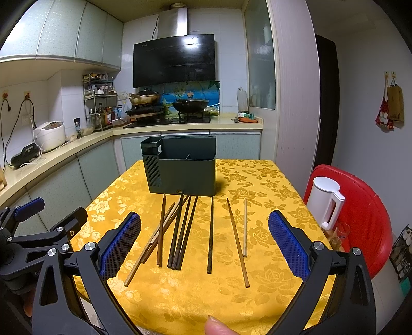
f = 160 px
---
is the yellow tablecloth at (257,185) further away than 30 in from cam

no

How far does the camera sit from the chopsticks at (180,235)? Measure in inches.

12.3

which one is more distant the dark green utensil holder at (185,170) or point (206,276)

dark green utensil holder at (185,170)

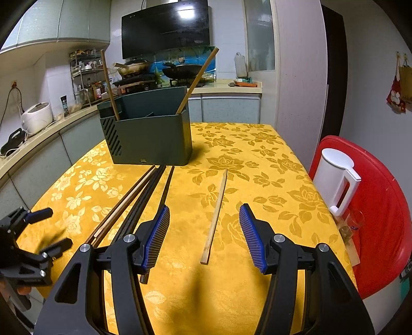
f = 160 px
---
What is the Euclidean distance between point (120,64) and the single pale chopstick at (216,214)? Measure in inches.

47.0

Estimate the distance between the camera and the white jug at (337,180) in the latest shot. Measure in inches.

14.5

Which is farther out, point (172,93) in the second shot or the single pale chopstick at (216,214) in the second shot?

point (172,93) in the second shot

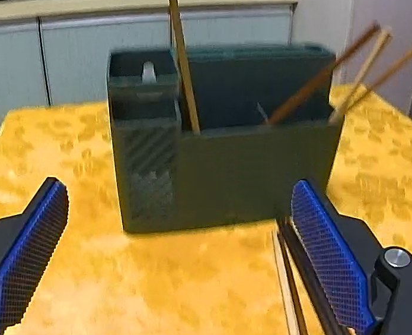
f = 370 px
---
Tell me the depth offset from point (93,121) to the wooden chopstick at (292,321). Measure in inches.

-9.9

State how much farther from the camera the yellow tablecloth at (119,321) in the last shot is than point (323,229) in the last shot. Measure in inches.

6.9

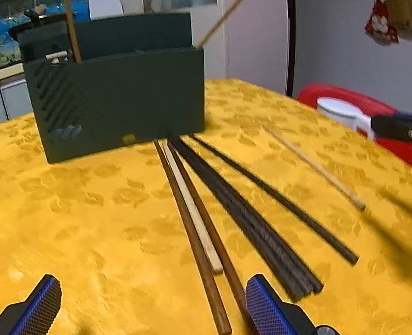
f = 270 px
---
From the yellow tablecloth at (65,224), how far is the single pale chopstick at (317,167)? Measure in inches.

10.5

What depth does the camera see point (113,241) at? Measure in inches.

7.1

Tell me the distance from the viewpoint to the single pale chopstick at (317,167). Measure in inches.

11.4

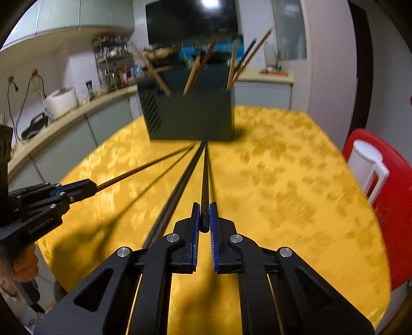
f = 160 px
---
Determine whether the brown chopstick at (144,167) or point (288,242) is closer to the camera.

point (288,242)

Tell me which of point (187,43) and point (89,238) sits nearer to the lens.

point (89,238)

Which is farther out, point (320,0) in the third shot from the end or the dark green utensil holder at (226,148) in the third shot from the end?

point (320,0) in the third shot from the end

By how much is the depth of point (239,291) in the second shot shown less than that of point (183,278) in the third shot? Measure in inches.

7.3

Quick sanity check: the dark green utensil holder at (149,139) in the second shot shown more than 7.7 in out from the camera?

yes

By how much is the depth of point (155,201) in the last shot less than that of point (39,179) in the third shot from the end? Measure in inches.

7.4

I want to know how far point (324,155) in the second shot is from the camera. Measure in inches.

16.0

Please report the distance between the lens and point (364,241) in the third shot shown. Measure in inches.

3.5

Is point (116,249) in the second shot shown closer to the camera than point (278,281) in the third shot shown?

yes

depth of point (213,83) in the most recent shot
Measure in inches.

11.8

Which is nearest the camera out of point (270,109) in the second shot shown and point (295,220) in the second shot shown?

point (295,220) in the second shot shown

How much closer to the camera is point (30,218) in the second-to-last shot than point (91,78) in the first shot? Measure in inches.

32.6

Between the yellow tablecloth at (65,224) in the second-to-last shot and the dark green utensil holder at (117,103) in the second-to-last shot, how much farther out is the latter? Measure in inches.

3.8

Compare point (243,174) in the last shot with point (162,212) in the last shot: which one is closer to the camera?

point (162,212) in the last shot

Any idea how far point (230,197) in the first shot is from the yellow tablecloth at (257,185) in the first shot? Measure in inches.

4.5

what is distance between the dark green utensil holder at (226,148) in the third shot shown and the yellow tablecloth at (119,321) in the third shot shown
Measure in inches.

6.6

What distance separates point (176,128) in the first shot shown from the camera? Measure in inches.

43.9

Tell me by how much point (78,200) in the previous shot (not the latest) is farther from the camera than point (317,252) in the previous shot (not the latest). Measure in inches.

1.6

